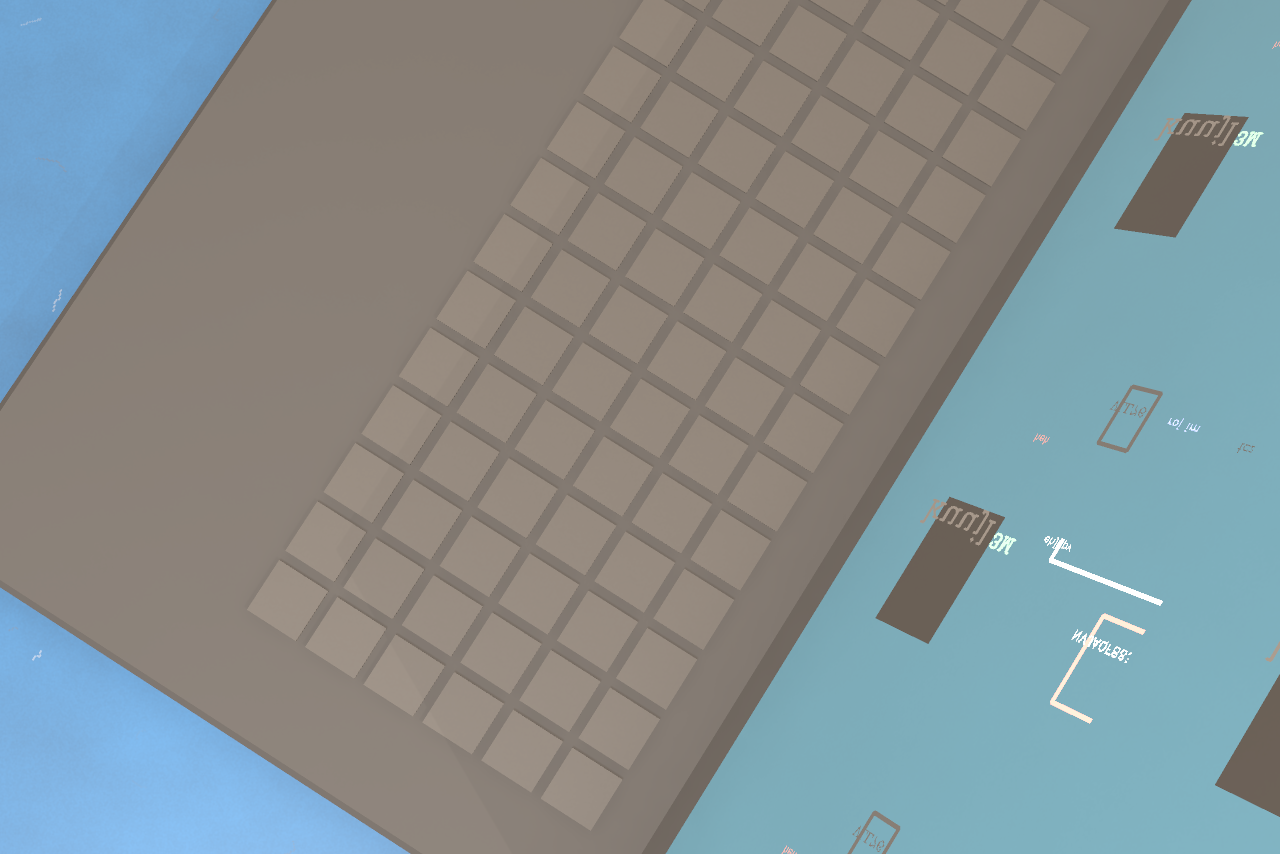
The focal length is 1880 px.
Please tell me the depth of the laptop @ x=698, y=424 as seen from the camera. (Unit: cm)
51.7 centimeters

which of the point at x=1104, y=517 and the point at x=585, y=251 does the camera see from farther away
The point at x=585, y=251

When you look at this picture and think about how far things are from the camera, which would you say is nearer, the point at x=1225, y=269 or the point at x=1114, y=55?
The point at x=1225, y=269

